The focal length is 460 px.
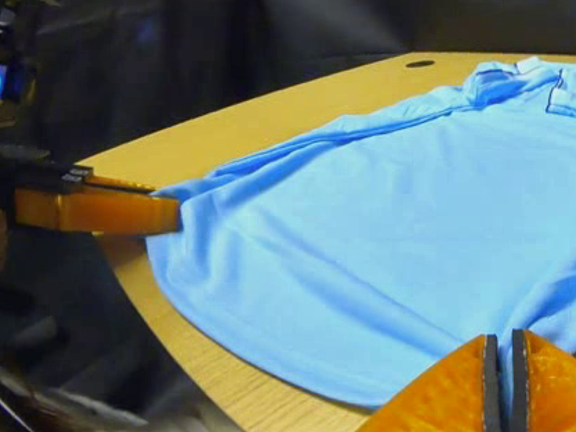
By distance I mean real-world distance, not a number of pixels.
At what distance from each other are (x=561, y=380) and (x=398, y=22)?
91.9cm

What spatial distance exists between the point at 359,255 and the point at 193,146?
1.166ft

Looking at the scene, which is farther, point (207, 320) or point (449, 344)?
point (207, 320)

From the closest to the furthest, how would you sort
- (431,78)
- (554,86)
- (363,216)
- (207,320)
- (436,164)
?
(207,320) → (363,216) → (436,164) → (554,86) → (431,78)

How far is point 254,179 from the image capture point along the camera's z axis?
0.36 m

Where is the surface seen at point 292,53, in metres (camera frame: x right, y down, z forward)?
(-0.012, -0.445, 1.045)

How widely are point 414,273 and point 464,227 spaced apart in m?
0.05

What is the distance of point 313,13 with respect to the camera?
95.4 cm

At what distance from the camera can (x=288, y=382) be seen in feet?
0.58

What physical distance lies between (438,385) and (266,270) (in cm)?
15.2

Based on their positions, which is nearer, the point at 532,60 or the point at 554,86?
the point at 554,86

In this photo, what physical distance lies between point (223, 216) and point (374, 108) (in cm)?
27.7

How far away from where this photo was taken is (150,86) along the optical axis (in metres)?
0.94

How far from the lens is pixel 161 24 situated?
89.4 cm

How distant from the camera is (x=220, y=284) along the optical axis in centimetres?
25.5

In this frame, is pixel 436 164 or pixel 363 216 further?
pixel 436 164

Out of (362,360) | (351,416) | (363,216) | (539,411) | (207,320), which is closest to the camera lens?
(539,411)

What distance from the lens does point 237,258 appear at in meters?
0.27

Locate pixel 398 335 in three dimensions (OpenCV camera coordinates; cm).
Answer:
(4.3, 5.9, 18.1)

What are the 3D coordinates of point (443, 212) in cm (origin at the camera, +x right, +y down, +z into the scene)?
(9.5, -0.2, 25.9)

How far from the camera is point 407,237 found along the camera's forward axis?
24.7 centimetres

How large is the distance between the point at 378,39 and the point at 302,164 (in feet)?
2.15

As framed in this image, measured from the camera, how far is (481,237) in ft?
0.73
